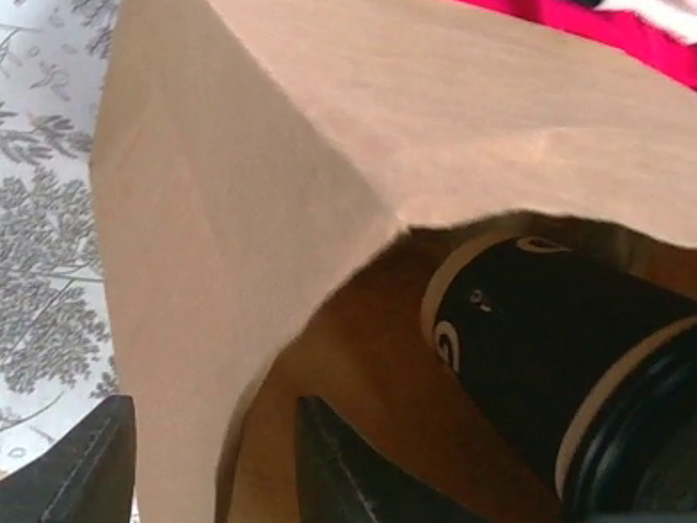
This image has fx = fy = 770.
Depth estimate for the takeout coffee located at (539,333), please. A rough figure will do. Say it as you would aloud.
twenty-six centimetres

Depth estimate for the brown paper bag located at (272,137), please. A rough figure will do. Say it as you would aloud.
fourteen centimetres

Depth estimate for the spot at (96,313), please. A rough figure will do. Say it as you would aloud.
thirty-six centimetres

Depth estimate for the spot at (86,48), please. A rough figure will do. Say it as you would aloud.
thirty-eight centimetres

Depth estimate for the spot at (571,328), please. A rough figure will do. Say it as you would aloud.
twenty-five centimetres

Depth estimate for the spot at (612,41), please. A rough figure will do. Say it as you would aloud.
fifty-one centimetres

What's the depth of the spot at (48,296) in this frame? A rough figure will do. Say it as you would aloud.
thirty-five centimetres

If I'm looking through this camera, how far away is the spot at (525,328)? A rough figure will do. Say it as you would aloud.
twenty-seven centimetres

